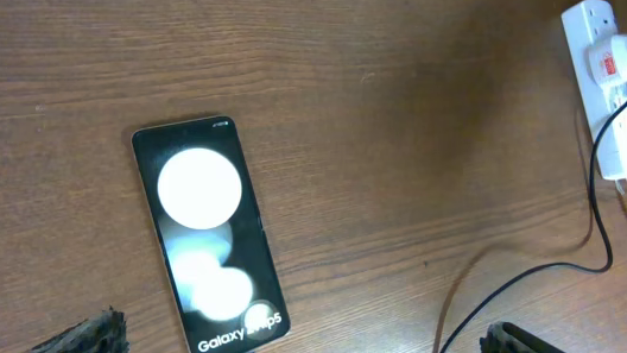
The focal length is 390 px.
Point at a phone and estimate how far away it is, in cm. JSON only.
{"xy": [188, 153], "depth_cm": 26.9}
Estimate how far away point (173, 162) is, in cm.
26.5
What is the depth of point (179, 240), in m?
0.260
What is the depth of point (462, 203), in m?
0.363
